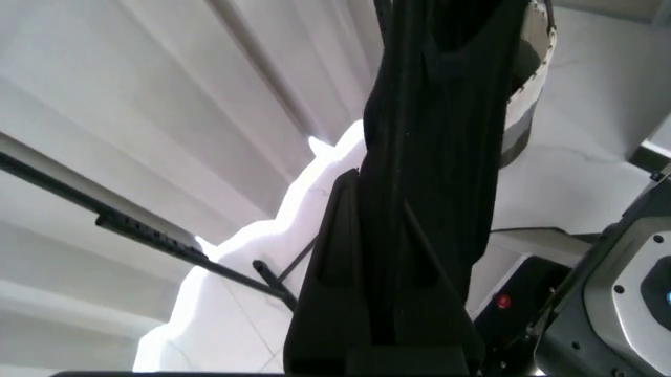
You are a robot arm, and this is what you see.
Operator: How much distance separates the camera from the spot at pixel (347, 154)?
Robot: 1.33 m.
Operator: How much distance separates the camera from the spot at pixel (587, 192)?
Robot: 1.01 m.
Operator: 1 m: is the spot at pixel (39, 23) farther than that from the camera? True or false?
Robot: False.
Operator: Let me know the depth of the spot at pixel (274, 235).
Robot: 1.27 m.
